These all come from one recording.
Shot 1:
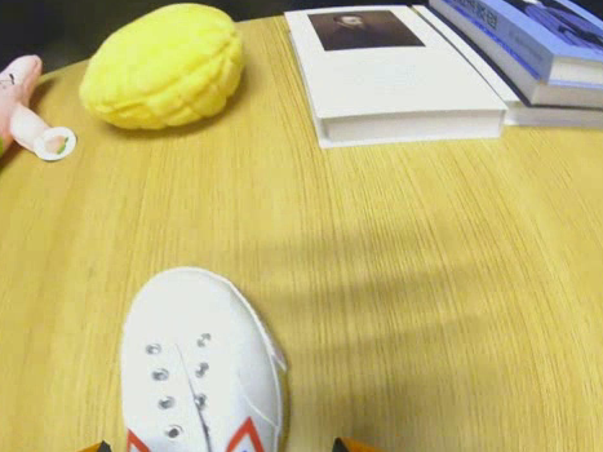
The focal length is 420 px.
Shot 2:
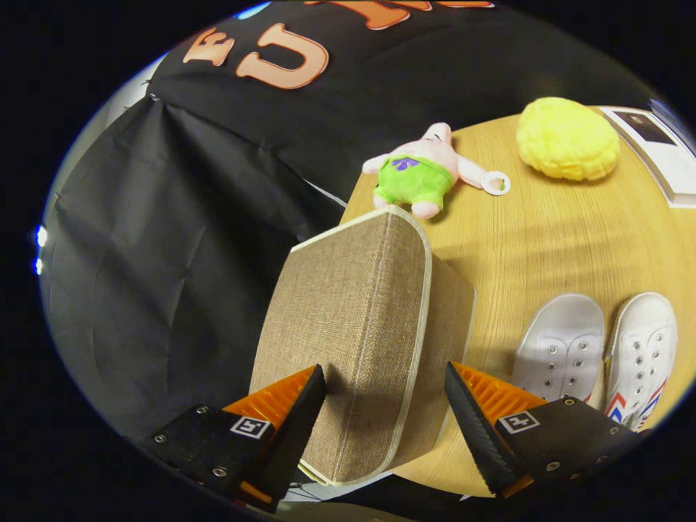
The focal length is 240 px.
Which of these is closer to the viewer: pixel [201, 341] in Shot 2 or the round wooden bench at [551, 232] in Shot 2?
The round wooden bench at [551, 232] in Shot 2.

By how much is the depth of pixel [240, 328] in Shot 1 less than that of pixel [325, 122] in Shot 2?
46.3cm.

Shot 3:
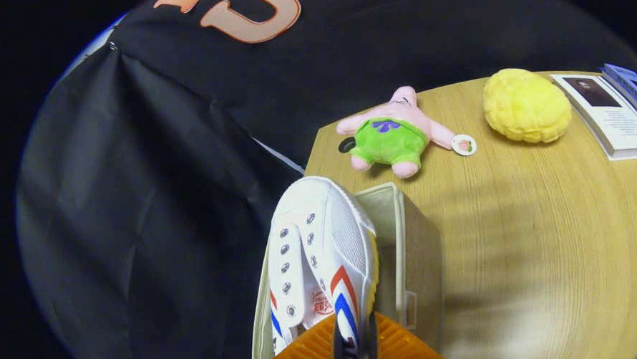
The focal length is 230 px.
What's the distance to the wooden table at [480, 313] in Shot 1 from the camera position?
25.7cm.

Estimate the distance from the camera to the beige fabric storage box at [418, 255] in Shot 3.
20.9cm.

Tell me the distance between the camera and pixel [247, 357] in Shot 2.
74.4cm.

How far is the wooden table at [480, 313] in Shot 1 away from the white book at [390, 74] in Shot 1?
25.8cm.

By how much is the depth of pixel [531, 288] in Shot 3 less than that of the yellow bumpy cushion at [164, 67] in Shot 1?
16.5cm.

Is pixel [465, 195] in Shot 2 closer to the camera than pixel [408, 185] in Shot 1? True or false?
False.

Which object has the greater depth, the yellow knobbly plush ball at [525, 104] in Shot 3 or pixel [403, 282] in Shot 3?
The yellow knobbly plush ball at [525, 104] in Shot 3.

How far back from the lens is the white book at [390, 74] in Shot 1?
37.6cm.

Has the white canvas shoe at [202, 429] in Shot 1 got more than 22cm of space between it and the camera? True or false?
False.

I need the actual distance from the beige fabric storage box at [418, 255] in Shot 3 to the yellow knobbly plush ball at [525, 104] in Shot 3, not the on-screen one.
32.6cm.

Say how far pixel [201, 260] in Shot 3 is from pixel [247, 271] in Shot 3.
19.3cm.

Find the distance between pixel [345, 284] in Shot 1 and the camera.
28.2cm.

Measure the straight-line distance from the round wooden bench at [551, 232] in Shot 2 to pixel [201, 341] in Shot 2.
98.9cm.

